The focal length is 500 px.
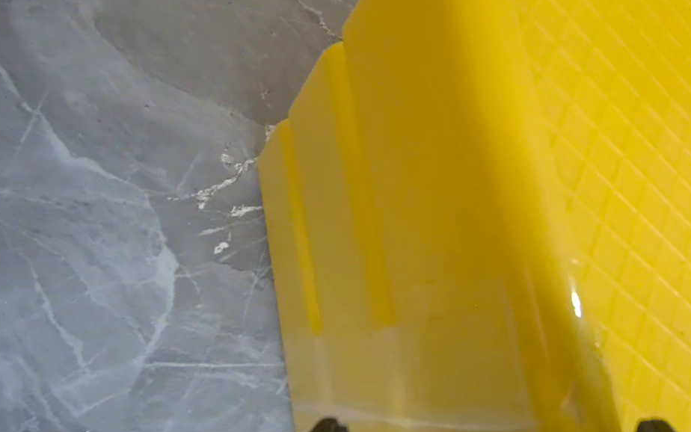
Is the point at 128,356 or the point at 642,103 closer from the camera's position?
the point at 642,103

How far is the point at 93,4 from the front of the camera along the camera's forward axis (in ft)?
1.000

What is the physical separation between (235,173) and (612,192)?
0.234 m

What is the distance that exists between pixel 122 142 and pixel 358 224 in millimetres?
172

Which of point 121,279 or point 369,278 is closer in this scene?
point 369,278

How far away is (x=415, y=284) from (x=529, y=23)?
0.241 ft

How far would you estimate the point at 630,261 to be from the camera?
11.1cm

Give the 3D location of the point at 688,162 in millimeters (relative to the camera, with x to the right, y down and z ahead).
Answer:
(98, -14, 124)

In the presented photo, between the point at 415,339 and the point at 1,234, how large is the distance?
0.699 feet

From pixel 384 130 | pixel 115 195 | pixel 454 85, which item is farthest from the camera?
pixel 115 195

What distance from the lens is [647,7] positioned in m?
0.130

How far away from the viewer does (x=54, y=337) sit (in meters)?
0.275

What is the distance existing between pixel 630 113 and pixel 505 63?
4.3 centimetres

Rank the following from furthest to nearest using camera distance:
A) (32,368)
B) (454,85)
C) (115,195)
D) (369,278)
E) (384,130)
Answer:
(115,195) → (32,368) → (369,278) → (384,130) → (454,85)

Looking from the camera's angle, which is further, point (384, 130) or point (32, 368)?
point (32, 368)

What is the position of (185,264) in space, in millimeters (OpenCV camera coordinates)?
(-77, 21, 296)

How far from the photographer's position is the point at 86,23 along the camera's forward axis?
302 mm

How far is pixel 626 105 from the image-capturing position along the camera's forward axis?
0.121 meters

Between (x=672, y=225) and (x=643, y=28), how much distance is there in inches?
2.21

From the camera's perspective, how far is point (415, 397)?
0.489 feet

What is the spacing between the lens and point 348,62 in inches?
6.59

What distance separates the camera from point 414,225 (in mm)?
140

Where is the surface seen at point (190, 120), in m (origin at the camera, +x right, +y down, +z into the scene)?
(-0.081, -0.051, 0.309)
